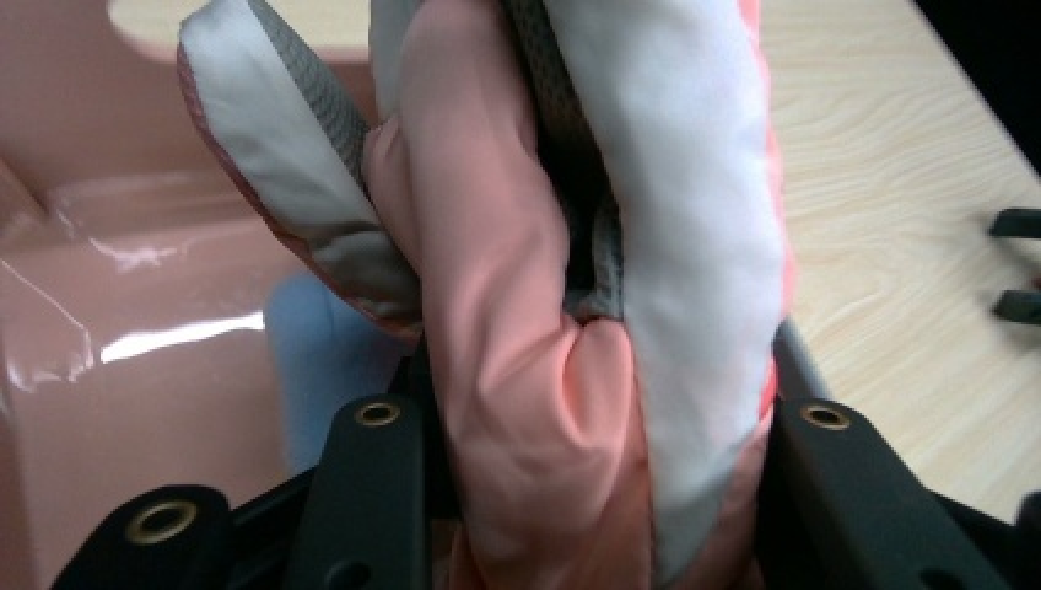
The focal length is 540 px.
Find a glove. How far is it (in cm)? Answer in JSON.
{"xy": [605, 372], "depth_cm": 6.5}
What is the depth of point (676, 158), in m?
0.061
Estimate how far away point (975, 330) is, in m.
0.359
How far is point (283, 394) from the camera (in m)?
0.177
